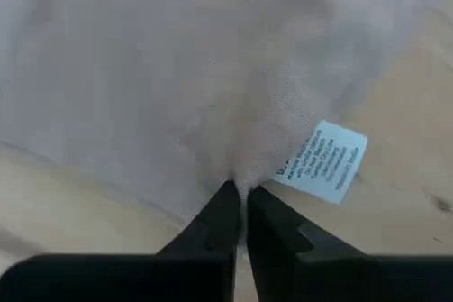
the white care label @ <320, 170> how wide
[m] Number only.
0.024
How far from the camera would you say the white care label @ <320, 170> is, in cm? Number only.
11.2
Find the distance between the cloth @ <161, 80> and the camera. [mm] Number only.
103
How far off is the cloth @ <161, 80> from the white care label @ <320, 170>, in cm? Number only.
6.8
